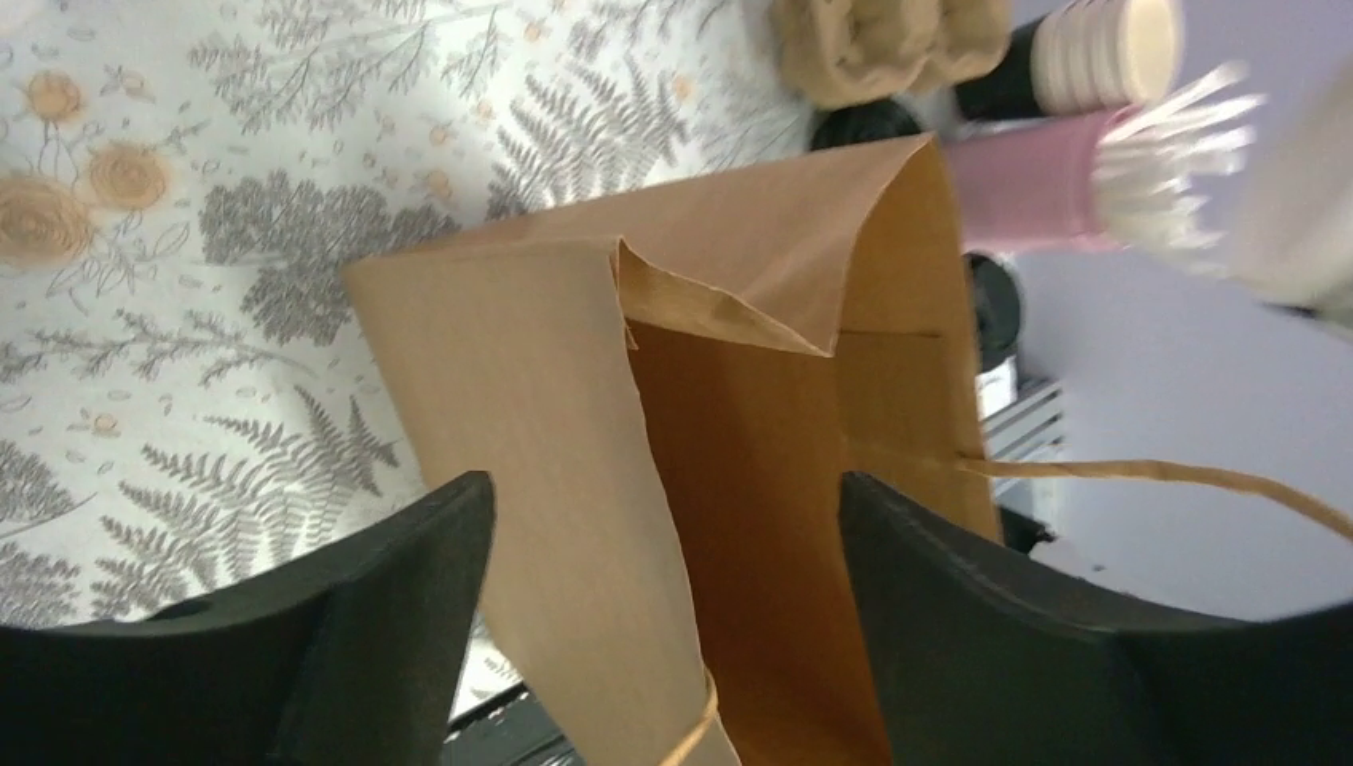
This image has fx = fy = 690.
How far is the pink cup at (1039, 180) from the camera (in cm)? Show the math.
Physical span ~ 9.7 cm
Endpoints: (1039, 125), (1041, 247)
Span in pixels = sqrt((1041 - 1039)**2 + (247 - 125)**2) = 122 px
Depth = focal length * physical span / span in pixels = 690 * 9.7 / 122 = 54.9 cm
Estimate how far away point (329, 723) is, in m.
0.076
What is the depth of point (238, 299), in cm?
34.6
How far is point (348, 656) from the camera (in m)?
0.080
